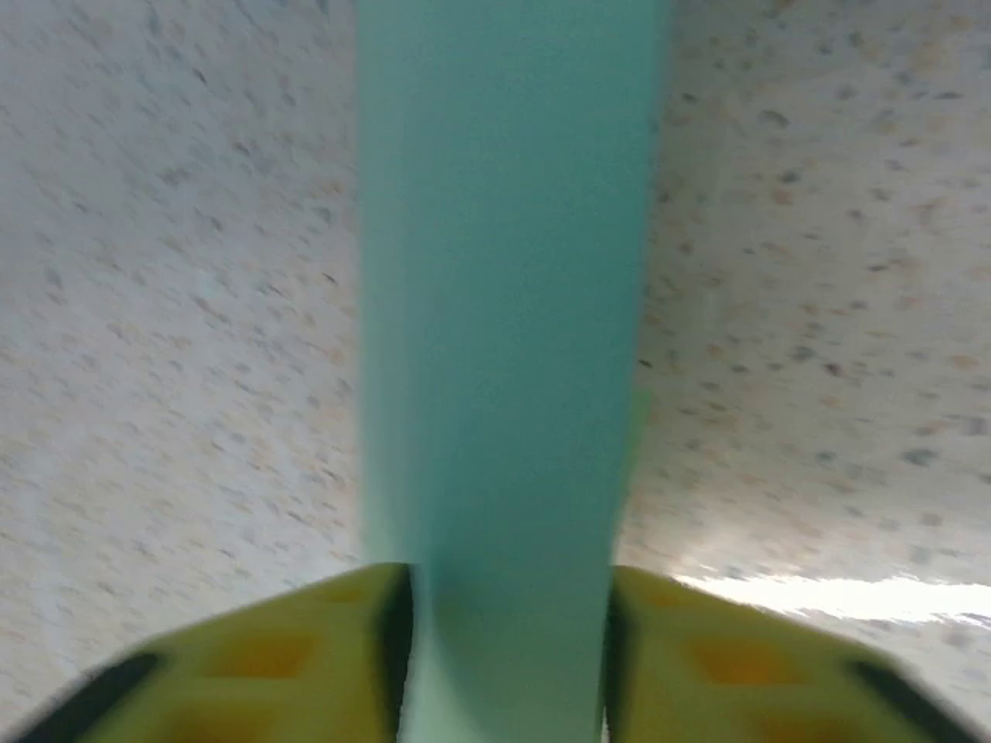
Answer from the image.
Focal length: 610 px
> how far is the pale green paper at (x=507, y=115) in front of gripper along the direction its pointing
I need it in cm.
6.1 centimeters.
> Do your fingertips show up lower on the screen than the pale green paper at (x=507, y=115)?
Yes.
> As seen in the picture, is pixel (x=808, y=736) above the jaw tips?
No.
